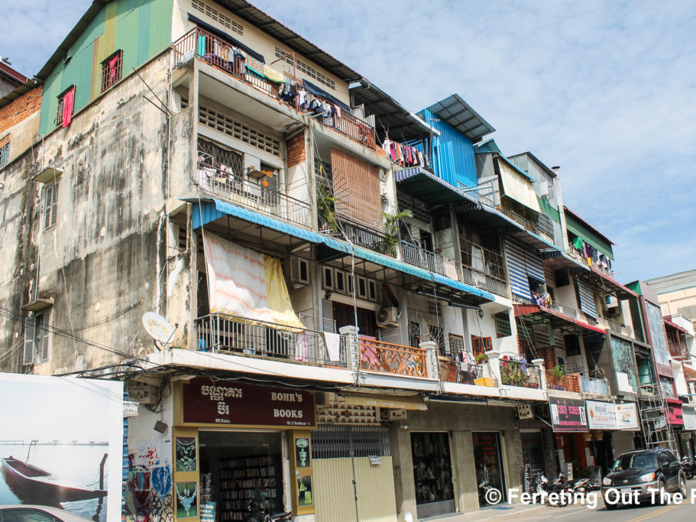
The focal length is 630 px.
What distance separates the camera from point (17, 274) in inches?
744

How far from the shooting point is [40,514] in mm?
7621

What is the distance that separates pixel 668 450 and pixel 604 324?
16257 millimetres

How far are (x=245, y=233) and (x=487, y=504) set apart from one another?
13545 millimetres

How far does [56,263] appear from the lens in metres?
17.5

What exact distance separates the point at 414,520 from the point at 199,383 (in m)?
8.59

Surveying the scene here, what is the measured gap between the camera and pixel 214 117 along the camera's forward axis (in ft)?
53.2

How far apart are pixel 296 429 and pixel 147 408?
3.65 m

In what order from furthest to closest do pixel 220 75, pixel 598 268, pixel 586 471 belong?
pixel 598 268
pixel 586 471
pixel 220 75

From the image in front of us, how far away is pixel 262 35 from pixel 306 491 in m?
12.8

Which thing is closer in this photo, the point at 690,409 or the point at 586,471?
the point at 586,471

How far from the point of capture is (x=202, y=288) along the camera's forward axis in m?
14.6

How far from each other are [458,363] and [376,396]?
4.08 m

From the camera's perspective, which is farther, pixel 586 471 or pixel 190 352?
pixel 586 471

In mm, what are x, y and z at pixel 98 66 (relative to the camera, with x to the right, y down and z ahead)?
(-7069, -5513, 17984)

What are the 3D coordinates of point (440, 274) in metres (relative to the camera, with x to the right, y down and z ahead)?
(3.13, 0.47, 21.49)

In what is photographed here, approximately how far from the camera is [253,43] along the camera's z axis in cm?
1832

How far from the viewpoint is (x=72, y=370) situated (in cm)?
1558

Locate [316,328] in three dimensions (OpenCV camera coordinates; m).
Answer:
(-0.81, 1.75, 16.49)

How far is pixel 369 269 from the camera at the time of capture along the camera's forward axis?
18685mm

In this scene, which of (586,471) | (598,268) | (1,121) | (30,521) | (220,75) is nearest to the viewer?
(30,521)

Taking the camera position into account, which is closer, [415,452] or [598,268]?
[415,452]

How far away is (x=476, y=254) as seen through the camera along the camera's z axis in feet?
82.3
